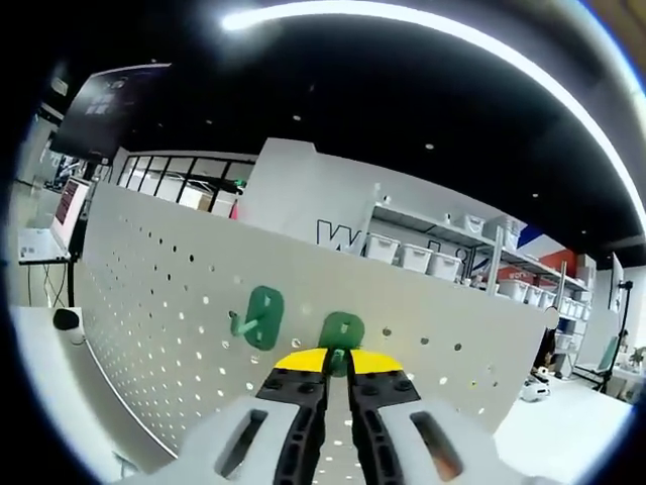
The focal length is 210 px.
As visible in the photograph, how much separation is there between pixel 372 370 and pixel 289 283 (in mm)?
74

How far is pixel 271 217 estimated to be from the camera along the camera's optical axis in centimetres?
260.8

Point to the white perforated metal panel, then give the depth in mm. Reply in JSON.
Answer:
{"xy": [162, 283], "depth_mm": 148}

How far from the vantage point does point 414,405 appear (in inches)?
2.01

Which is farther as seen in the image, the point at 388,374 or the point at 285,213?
the point at 285,213

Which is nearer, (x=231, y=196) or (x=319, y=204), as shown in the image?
(x=319, y=204)

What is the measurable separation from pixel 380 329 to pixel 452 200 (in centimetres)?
294.7

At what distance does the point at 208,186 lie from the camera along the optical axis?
3.626m

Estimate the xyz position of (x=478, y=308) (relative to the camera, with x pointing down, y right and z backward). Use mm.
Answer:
(40, 95, -112)

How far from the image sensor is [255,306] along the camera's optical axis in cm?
13.1

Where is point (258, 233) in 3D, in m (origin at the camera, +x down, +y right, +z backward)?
(-0.009, -0.050, -0.138)

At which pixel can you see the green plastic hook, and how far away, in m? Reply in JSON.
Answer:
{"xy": [340, 334], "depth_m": 0.121}

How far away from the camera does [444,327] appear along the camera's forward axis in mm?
115

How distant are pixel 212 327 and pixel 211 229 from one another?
75 millimetres

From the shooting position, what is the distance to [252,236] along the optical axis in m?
0.138

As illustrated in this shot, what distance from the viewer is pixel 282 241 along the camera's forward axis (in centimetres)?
13.5

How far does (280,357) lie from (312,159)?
2.898m

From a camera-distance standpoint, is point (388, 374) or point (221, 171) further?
point (221, 171)

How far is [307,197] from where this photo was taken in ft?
8.645
